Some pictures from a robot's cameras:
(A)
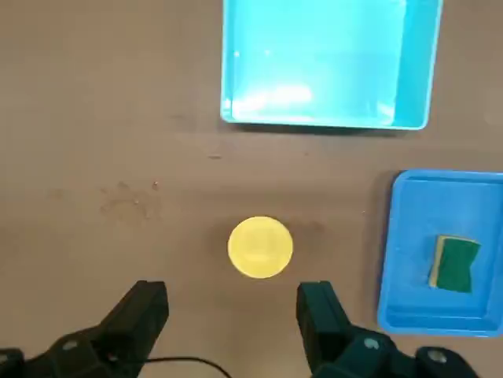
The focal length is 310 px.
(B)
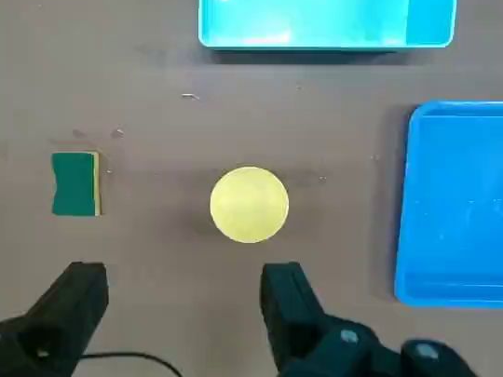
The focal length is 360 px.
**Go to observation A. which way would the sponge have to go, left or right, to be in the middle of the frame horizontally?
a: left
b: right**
a

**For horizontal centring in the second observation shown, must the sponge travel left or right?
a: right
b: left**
a

